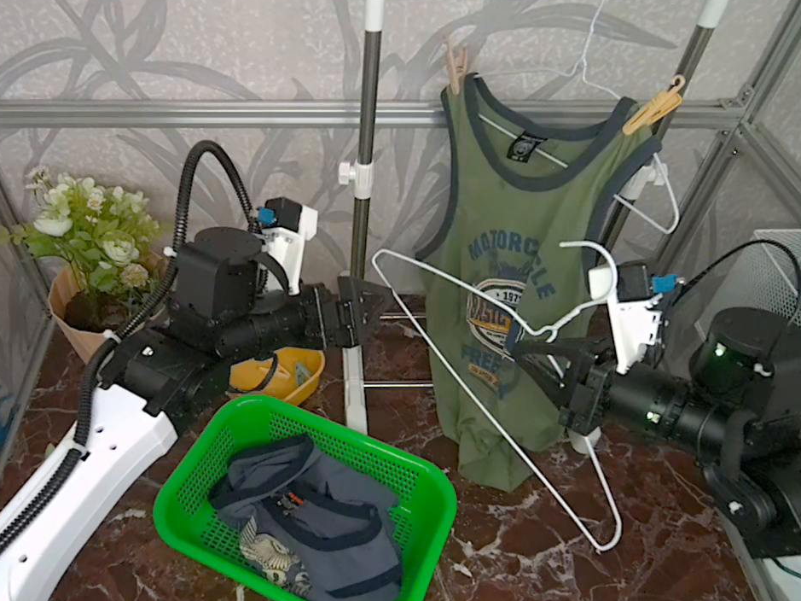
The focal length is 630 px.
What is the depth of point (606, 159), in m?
0.708
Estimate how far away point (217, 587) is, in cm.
87.5
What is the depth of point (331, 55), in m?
0.920
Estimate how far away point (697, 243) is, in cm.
111.6
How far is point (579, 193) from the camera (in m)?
0.741
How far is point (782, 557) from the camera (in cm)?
43.0
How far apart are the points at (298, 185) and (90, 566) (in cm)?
68.7
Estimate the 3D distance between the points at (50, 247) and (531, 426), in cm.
75.7
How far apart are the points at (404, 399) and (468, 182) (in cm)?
37.4
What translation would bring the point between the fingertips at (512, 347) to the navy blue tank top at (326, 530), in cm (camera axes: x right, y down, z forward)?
-17.9, 23.6, 20.2
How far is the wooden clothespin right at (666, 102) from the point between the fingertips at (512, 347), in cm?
30.6
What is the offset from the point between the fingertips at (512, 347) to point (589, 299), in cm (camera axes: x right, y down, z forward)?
4.2, -4.0, -7.6
